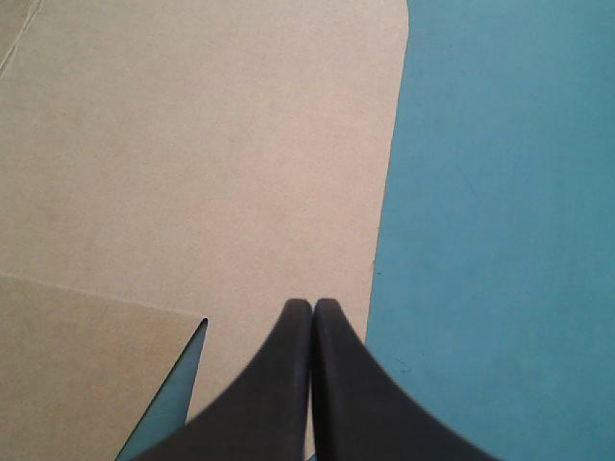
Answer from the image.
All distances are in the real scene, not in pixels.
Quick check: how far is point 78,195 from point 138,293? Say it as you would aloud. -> three inches
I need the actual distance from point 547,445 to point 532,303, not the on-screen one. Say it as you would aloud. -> four inches
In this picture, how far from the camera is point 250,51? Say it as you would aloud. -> fifteen inches
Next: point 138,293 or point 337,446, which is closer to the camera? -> point 337,446
